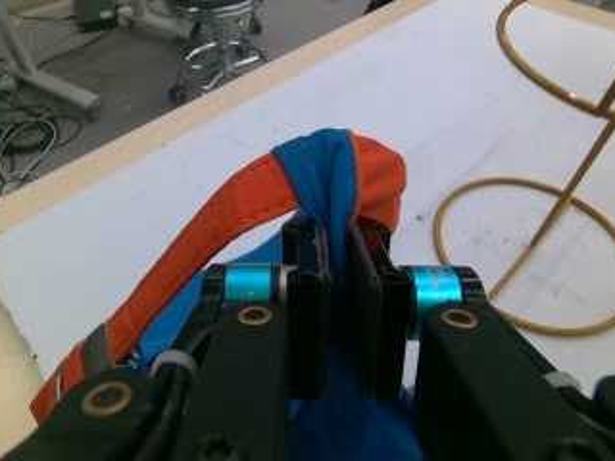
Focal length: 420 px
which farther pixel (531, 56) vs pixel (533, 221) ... Pixel (531, 56)
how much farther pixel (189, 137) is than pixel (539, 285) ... 4.2 in
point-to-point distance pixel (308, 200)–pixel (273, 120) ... 14.5 in
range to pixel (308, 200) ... 4.5 in
